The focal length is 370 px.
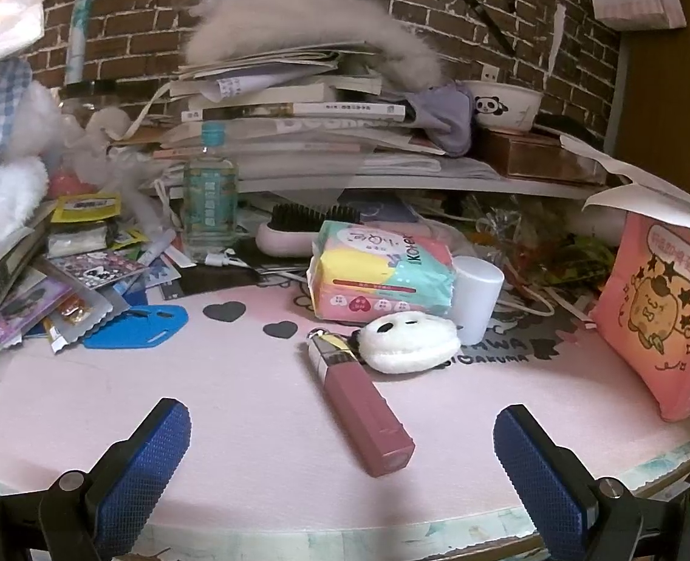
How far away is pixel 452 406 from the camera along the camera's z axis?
19.4cm

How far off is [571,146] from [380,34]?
29.7 centimetres

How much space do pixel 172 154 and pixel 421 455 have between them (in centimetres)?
37.1

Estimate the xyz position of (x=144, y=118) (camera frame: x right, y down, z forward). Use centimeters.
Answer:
(-25.2, -20.9, 39.4)

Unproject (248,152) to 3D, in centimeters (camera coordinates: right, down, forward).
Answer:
(-9.5, -12.8, 35.1)

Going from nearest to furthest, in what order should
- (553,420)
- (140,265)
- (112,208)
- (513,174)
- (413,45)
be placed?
(553,420)
(140,265)
(112,208)
(513,174)
(413,45)

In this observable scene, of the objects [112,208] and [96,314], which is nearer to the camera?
[96,314]

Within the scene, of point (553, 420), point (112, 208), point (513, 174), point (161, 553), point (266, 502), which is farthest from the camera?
point (513, 174)

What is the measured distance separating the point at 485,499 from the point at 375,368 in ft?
0.30

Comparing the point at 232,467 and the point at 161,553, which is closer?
the point at 161,553

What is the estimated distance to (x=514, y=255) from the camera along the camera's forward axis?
1.282 feet

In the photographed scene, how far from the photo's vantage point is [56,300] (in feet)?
0.63

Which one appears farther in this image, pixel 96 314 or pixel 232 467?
pixel 96 314

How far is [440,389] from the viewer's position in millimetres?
206

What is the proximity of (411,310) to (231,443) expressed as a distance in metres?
0.14

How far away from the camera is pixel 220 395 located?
0.18 metres

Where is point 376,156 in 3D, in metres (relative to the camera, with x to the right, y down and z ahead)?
(0.033, -0.127, 0.367)

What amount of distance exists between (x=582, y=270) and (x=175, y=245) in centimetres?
43.6

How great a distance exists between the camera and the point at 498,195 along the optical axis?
1.299 feet

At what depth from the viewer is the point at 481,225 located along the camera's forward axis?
1.338 feet

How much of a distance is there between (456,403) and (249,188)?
0.27 meters

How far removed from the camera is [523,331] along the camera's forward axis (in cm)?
27.6

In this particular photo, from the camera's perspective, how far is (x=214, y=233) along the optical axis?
0.33 m
